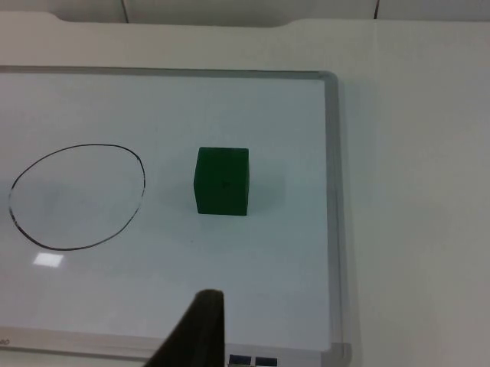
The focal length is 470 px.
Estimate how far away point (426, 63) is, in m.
0.612
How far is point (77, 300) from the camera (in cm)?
41.4
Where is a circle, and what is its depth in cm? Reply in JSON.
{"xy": [79, 195], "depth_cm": 49.2}
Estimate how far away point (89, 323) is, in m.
0.400
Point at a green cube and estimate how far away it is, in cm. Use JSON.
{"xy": [222, 167], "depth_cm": 43.4}
